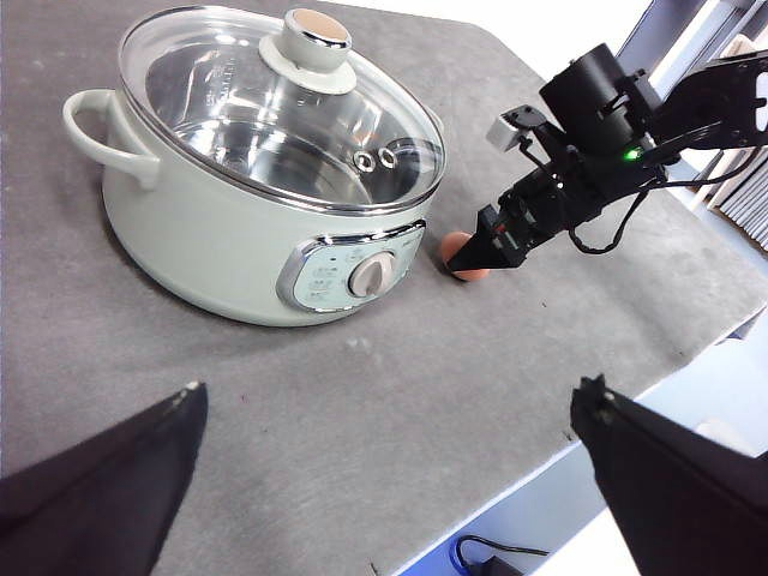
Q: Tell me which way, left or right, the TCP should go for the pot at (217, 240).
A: Left
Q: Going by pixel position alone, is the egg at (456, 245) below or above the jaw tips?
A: Above
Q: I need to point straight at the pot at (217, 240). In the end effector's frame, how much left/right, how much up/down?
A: 4.4 inches left, 0.8 inches down
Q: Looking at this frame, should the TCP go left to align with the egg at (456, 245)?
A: No
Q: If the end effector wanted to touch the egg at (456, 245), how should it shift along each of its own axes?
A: 2.5 inches right, 3.1 inches down, 16.4 inches forward
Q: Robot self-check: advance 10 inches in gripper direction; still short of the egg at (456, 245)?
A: Yes
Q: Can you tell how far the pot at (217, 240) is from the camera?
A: 13.6 inches
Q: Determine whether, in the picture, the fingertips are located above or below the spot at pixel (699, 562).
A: Above
